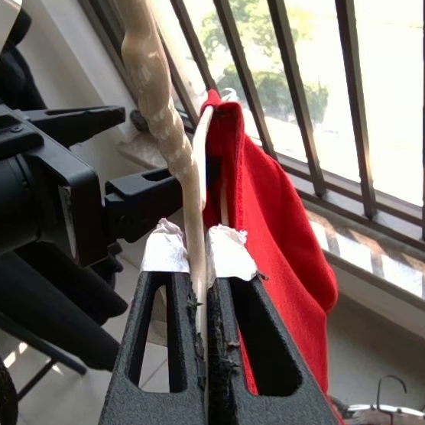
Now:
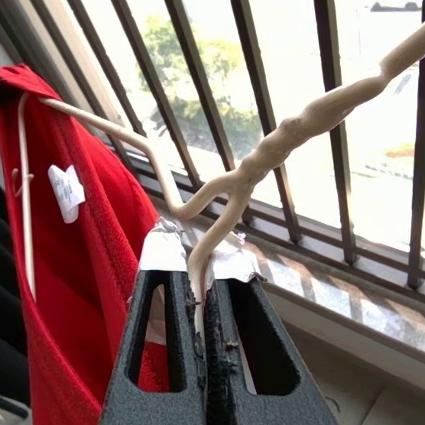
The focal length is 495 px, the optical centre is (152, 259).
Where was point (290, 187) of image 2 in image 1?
[370, 162]
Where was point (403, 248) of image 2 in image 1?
out of view
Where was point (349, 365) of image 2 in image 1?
[415, 348]
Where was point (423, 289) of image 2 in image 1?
out of view
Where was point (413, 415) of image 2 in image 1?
out of view
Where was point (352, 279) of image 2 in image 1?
out of view
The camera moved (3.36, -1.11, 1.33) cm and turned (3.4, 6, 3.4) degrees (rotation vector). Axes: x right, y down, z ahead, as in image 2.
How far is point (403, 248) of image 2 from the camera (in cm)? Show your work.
Match in image 1: out of view, so can't triangulate
Estimated depth ~ 93.0 cm
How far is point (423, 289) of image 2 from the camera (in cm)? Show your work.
Match in image 1: out of view, so can't triangulate
Estimated depth ~ 88.9 cm
